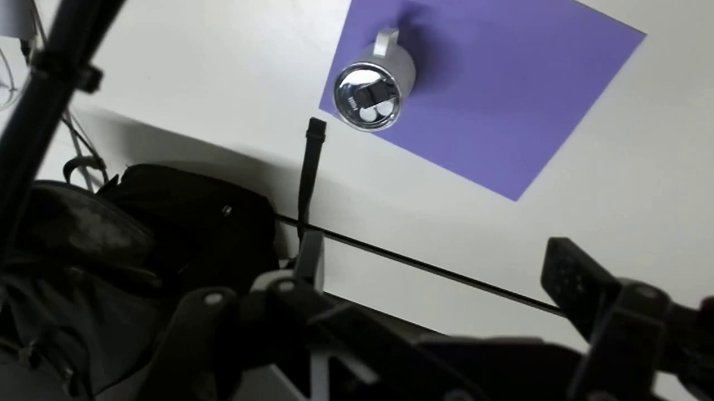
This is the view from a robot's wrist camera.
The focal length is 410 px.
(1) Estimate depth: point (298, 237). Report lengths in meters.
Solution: 0.800 meters
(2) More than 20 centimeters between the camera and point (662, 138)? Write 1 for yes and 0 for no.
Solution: 1
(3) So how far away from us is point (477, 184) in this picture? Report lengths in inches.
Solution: 24.4 inches
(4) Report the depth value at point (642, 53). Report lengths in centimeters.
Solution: 46.5 centimeters
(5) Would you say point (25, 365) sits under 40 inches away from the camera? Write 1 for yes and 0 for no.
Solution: 1
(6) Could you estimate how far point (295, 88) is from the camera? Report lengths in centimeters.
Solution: 61.4 centimeters
